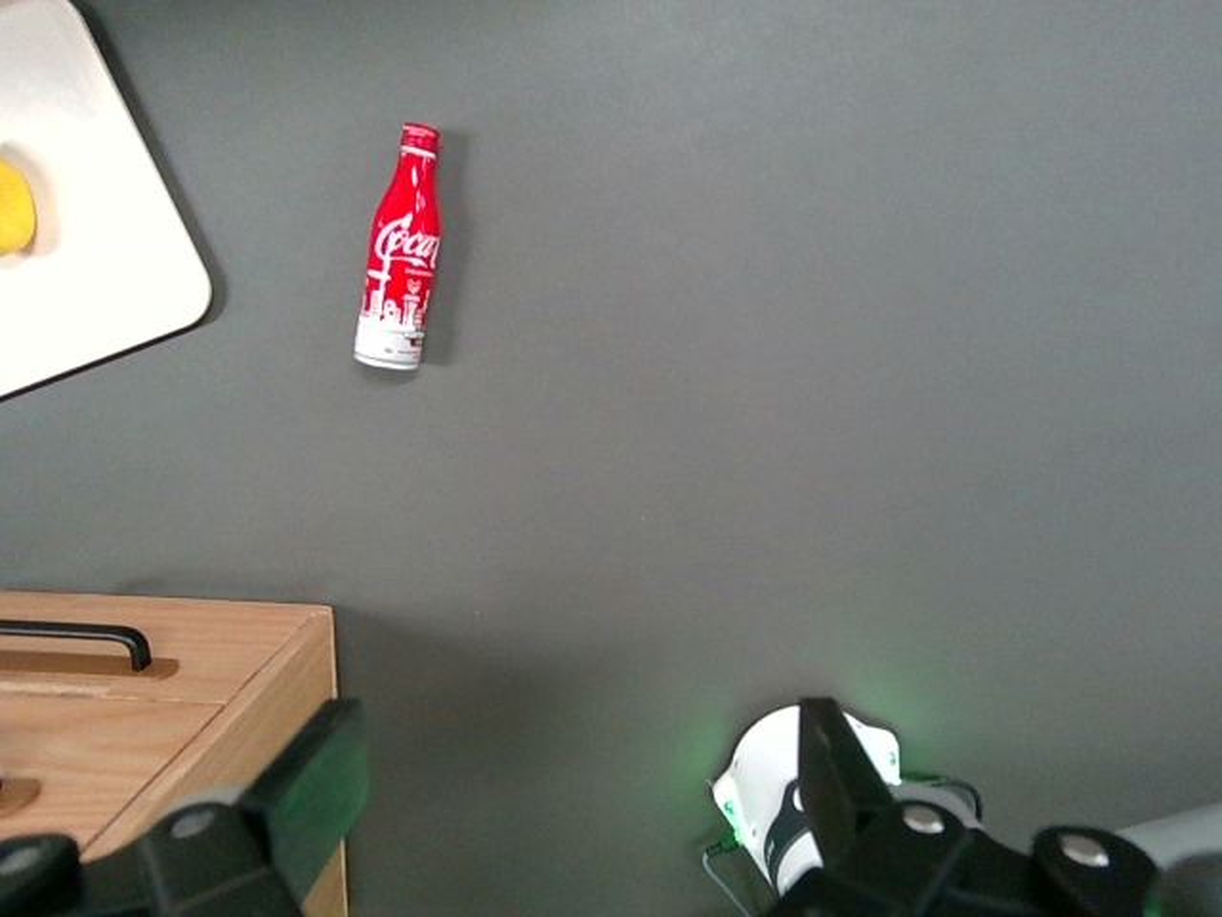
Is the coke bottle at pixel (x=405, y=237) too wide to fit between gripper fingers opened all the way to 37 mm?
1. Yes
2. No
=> 1. Yes
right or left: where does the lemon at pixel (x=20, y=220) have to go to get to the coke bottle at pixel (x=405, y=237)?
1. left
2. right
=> 2. right
